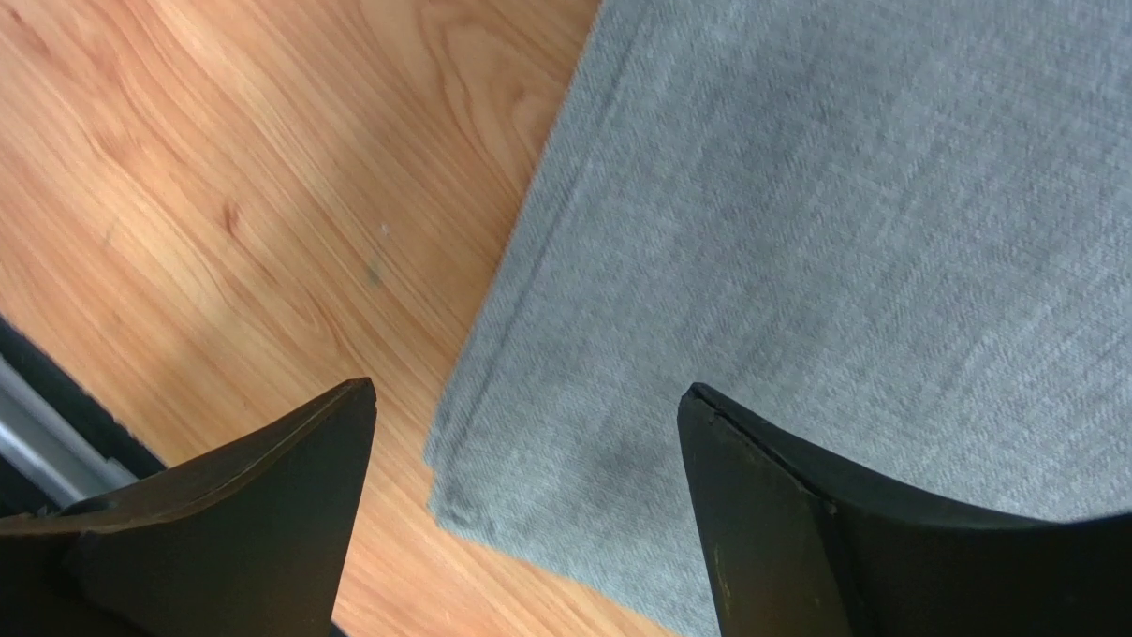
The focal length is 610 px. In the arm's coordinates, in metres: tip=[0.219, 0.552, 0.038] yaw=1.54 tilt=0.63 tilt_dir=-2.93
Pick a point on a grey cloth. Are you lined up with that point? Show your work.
Grey cloth: at (821, 233)
Where the gripper would land if lowered vertically: (534, 372)
Error right in the image ≈ 0.069 m
Error up in the image ≈ 0.039 m
Image right, in the arm's axes = (cos(yaw), sin(yaw)) = (cos(1.54), sin(1.54)) = (0.031, 1.000)
Image up, in the arm's axes = (-sin(yaw), cos(yaw)) = (-1.000, 0.031)
Move = error right × image right + error up × image up = 0.069 × (0.031, 1.000) + 0.039 × (-1.000, 0.031) = (-0.037, 0.070) m
New position = tip + move = (0.219, 0.552) + (-0.037, 0.070) = (0.182, 0.622) m
Length of the move = √((-0.037)² + 0.070²) = 0.079 m
Lined up (within 0.02 m)? 0.079 ≥ 0.02, so no
